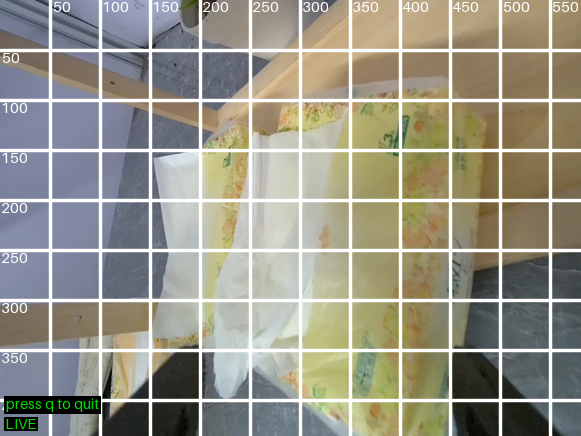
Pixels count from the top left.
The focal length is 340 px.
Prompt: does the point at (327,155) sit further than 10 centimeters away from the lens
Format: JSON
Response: {"answer": true}

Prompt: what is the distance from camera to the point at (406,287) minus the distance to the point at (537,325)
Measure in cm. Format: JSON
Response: {"answer_cm": -2}

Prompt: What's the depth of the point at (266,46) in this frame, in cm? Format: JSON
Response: {"answer_cm": 26}

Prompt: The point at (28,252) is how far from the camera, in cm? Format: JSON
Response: {"answer_cm": 57}

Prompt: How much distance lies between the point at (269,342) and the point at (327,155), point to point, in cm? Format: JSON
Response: {"answer_cm": 8}

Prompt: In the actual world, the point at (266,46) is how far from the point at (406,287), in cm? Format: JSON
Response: {"answer_cm": 21}

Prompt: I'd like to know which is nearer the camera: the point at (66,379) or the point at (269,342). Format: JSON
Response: {"answer": "point at (269,342)"}

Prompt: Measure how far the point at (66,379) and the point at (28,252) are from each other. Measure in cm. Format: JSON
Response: {"answer_cm": 20}

